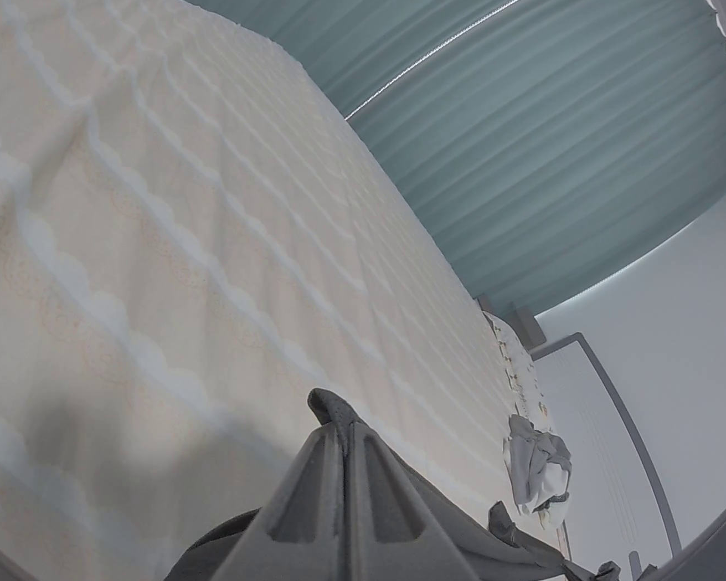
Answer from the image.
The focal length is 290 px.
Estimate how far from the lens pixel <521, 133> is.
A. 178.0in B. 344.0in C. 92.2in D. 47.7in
D. 47.7in
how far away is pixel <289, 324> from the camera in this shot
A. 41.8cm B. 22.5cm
B. 22.5cm
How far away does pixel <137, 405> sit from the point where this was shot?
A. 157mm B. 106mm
B. 106mm
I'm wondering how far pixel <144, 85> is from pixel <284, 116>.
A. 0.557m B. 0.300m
B. 0.300m
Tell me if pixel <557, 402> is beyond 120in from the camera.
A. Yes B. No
B. No
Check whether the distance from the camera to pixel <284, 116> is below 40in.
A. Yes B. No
A. Yes
